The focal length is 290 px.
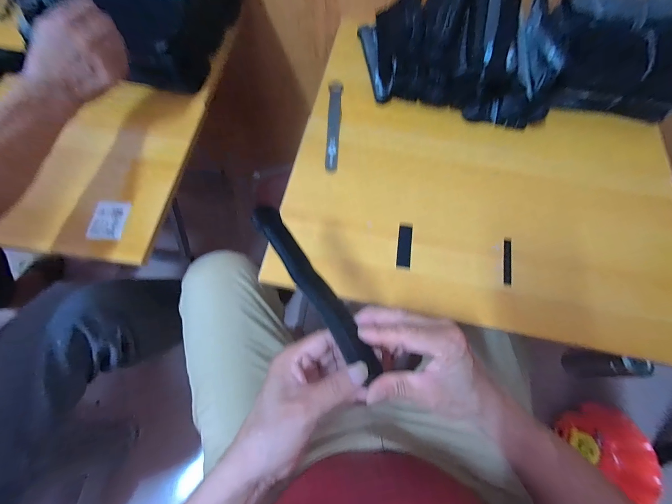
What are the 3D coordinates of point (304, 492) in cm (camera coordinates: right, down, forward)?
(-3.5, 27.1, 32.8)

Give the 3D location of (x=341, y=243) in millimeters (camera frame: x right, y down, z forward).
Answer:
(8, -12, 417)

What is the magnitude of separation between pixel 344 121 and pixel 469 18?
0.259 m

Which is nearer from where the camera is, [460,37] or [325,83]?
[460,37]

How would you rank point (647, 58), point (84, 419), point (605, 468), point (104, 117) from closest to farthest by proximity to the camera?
1. point (647, 58)
2. point (104, 117)
3. point (84, 419)
4. point (605, 468)

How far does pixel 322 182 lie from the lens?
0.457 m

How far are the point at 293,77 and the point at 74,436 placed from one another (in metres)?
0.957

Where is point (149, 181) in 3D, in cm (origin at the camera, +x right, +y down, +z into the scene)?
(-28.6, -10.7, 44.6)

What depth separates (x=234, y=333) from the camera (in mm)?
405

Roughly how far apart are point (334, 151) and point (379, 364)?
0.341m

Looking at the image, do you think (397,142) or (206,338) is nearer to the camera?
(206,338)

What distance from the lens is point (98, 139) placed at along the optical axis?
1.785 feet

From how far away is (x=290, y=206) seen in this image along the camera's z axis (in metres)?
0.432

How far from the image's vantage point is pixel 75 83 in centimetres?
38.8

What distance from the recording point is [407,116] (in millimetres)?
503

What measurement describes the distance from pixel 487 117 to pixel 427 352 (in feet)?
1.441

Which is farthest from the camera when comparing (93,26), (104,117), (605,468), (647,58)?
(605,468)

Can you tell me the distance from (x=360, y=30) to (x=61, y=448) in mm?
1017

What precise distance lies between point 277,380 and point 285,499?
0.181m

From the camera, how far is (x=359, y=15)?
0.608 meters

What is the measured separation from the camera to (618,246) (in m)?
0.468

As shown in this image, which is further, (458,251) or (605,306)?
(605,306)

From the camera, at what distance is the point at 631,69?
46.9 cm
